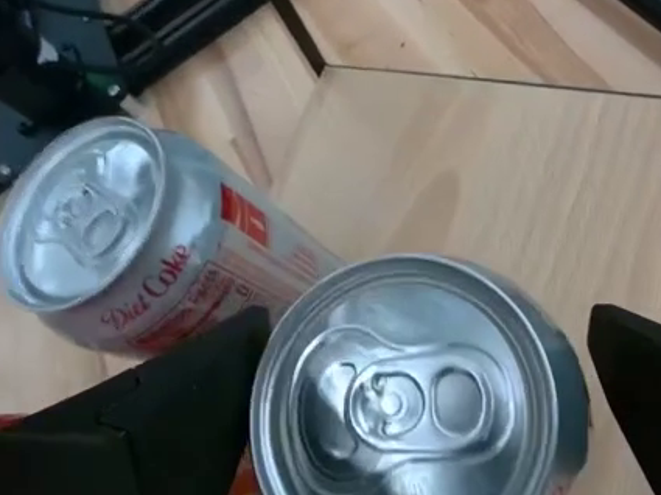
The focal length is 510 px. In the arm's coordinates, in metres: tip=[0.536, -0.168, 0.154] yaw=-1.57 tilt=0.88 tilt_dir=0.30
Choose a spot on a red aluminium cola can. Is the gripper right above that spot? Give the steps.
Red aluminium cola can: pixel (416, 397)
Going straight down, the gripper lands at: (437, 321)
Gap right in the picture ≈ 0.001 m
Gap up in the picture ≈ -0.019 m
Picture right, in the arm's axes = (cos(yaw), sin(yaw)) = (cos(-1.57), sin(-1.57)) = (0.001, -1.000)
Picture up, in the arm's axes = (-sin(yaw), cos(yaw)) = (1.000, 0.001)
Move = gap right · picture right + gap up · picture up = 0.001 · (0.001, -1.000) + (-0.019) · (1.000, 0.001) = (-0.019, -0.001) m
New position = tip + move = (0.536, -0.168) + (-0.019, -0.001) = (0.517, -0.169) m
Length of the move = √((-0.019)² + (-0.001)²) = 0.019 m
Lined up (within 0.02 m)? 0.019 < 0.02, so yes
